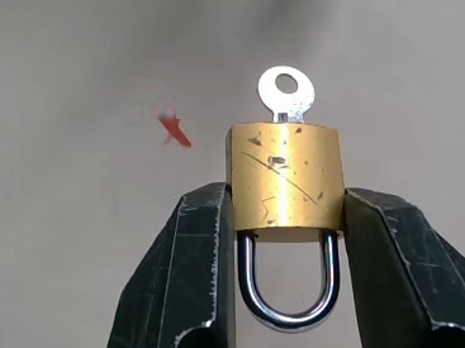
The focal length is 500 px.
How wide does the small brass padlock measure? I need it in centimetres. 2.3
From end to end, how long is the small brass padlock? I need it in centimetres. 6.1
How far into the scene is the small brass padlock, counting from the camera? I need it in centimetres. 10.1
